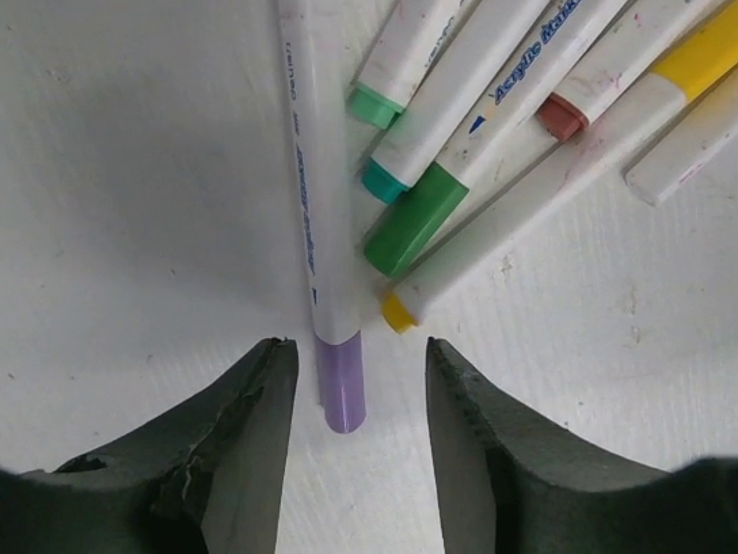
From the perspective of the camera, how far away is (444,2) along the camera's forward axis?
5.07 inches

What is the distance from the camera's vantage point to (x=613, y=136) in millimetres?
147

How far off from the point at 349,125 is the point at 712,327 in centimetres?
13.1

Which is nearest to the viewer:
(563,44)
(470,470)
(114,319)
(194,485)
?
(194,485)

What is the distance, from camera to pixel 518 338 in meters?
0.177

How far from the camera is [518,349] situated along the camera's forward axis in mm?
179

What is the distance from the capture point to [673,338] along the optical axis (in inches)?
7.26

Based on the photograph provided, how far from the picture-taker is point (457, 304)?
0.170 m

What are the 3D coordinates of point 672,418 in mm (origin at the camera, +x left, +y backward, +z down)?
(-102, -198, 48)

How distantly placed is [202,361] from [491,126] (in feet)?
0.330

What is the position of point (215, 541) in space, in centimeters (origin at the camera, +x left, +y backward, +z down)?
(1.9, -7.1, 3.2)

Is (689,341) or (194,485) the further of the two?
(689,341)

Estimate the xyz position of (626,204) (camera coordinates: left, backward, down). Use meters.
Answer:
(-0.072, -0.164, -0.020)

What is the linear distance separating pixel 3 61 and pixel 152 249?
0.053 meters

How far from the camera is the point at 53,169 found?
0.141m

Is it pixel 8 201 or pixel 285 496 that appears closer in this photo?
pixel 8 201

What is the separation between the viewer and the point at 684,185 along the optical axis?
16.4 cm

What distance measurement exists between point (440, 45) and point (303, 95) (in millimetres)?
34

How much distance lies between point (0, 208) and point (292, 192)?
72mm

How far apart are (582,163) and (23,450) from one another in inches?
6.95

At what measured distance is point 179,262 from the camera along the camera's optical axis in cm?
15.5

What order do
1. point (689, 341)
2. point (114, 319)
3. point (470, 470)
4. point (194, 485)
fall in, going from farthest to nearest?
1. point (689, 341)
2. point (114, 319)
3. point (470, 470)
4. point (194, 485)
